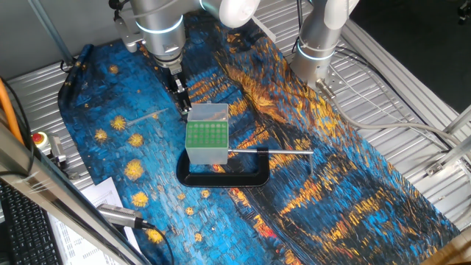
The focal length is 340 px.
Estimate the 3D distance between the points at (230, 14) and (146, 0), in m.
0.16
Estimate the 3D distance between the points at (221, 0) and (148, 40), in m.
0.20
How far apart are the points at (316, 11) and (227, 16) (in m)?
0.42
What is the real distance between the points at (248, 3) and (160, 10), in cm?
17.1
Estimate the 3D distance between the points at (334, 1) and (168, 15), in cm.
46.6
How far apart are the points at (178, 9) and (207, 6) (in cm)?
6.7
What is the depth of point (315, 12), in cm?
98.1
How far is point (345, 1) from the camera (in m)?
0.91
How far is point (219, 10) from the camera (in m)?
0.65
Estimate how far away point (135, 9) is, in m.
0.67
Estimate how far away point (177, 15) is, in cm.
70.2
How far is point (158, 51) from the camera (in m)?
0.76
